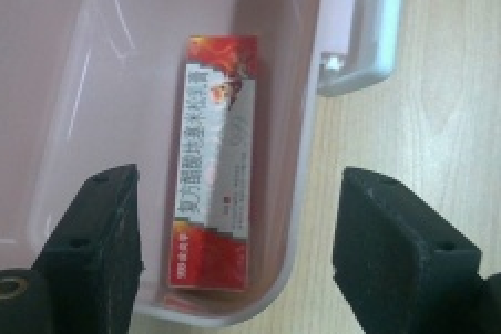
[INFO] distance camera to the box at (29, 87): 27.2 centimetres
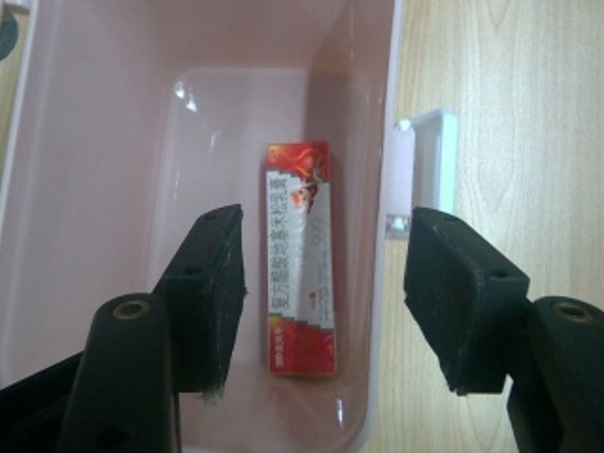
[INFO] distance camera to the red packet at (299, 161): 25.9 centimetres
